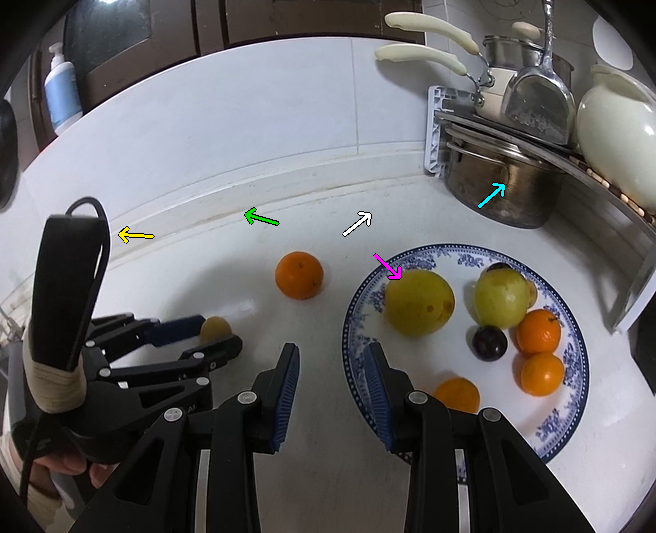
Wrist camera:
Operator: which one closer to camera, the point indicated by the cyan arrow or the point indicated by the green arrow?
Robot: the point indicated by the cyan arrow
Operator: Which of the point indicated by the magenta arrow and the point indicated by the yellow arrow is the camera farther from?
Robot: the point indicated by the yellow arrow
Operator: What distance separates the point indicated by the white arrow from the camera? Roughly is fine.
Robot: 0.31 m
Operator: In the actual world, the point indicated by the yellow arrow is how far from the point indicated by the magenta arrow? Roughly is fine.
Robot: 0.40 m
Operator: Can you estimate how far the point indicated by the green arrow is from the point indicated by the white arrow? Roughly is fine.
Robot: 0.17 m
